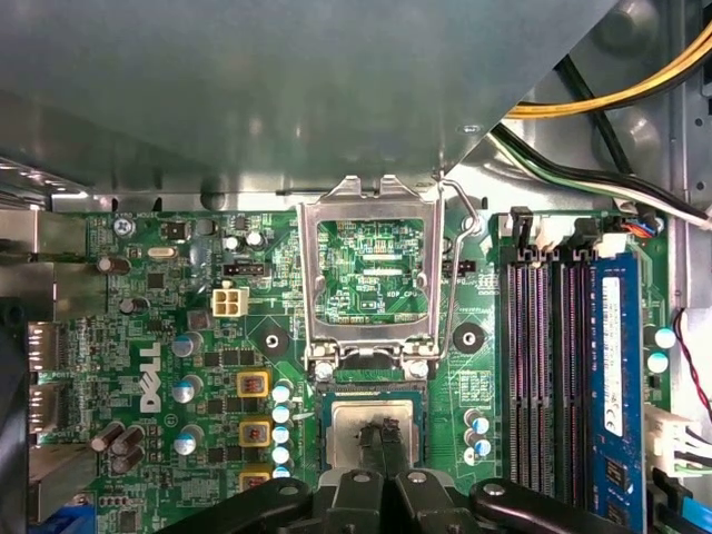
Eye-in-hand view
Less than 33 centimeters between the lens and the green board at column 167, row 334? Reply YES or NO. YES.
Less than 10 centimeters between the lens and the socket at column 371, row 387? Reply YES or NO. NO.
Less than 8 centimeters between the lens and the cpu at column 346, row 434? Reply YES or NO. NO.
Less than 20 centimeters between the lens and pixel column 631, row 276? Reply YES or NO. YES.
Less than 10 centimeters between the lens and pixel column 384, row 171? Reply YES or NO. NO.
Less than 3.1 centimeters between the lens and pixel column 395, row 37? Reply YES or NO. NO.
